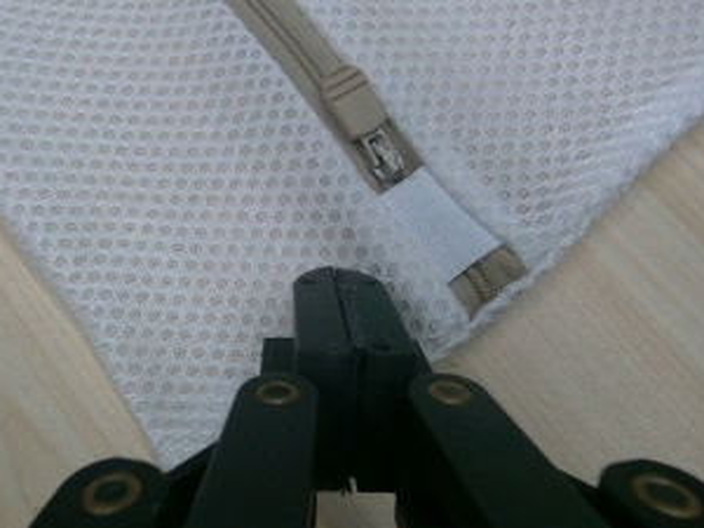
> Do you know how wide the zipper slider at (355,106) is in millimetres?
11
